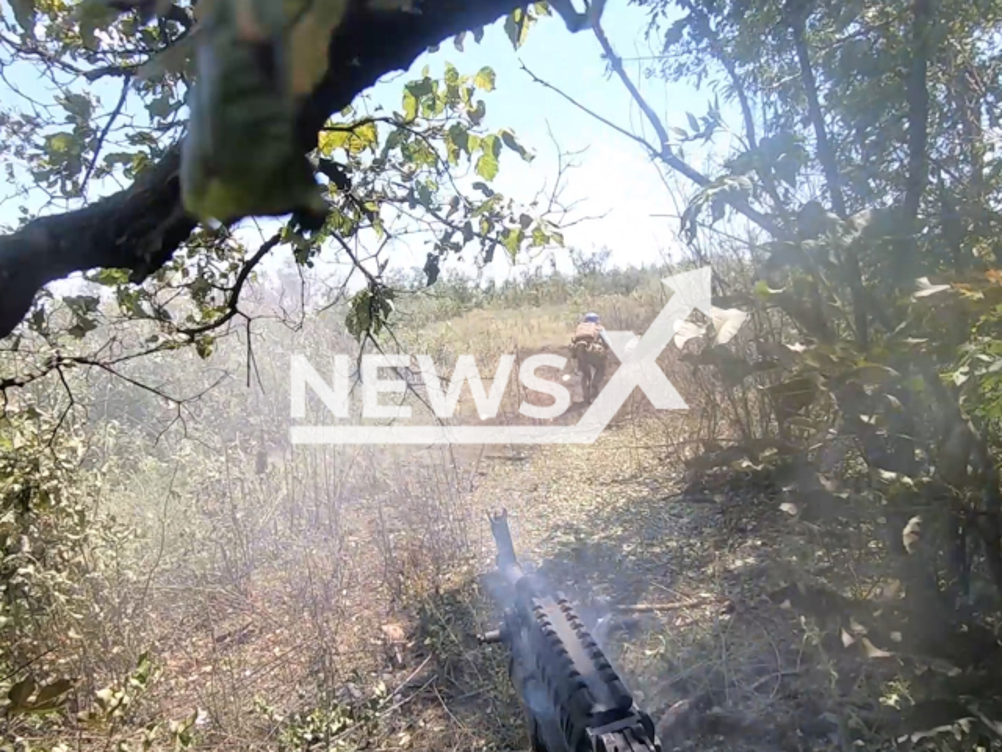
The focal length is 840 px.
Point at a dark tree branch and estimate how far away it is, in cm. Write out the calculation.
Location: (664, 138)
Opposite edges: (523, 66), (786, 235)
Apparent size = sqrt((786 - 523)^2 + (235 - 66)^2) = 313 px
Physical size ≈ 159.9 cm
Depth = focal length * physical size / apparent size = 840 * 159.9 / 313 = 429.1 cm
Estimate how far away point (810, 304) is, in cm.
374.5
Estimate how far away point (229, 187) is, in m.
2.122
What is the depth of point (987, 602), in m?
4.053
